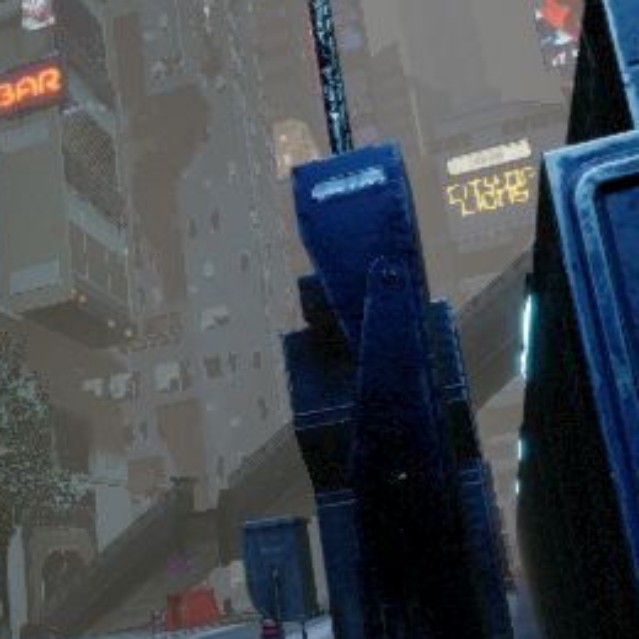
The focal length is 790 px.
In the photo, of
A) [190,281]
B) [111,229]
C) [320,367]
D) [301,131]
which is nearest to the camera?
[320,367]

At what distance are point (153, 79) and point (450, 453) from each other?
48.8 metres

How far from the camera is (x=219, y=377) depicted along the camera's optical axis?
45775 mm

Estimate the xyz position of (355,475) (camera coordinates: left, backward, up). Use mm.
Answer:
(-160, -3589, -735)

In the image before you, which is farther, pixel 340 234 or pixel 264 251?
pixel 264 251

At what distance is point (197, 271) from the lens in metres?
48.0

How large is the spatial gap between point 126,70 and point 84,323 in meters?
27.2

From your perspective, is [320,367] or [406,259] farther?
[320,367]

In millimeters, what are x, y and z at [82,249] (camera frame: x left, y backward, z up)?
(9637, -31911, 2681)

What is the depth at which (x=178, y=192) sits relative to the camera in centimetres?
4982

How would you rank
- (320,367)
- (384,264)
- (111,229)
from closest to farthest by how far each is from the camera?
1. (384,264)
2. (320,367)
3. (111,229)

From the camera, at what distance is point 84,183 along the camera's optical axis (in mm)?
33013

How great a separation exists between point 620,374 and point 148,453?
46180 millimetres

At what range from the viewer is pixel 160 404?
151 ft

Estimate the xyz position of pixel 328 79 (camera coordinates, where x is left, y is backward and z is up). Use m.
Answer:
(-0.03, -4.32, 1.23)

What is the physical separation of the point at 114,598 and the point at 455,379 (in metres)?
17.8

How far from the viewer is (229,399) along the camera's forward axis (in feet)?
148

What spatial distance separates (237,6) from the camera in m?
59.9

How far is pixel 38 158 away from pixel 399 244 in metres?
30.3

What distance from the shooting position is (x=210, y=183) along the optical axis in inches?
1944

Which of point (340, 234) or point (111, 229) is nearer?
point (340, 234)

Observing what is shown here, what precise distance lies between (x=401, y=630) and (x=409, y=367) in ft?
3.89

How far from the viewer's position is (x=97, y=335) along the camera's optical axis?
33368mm
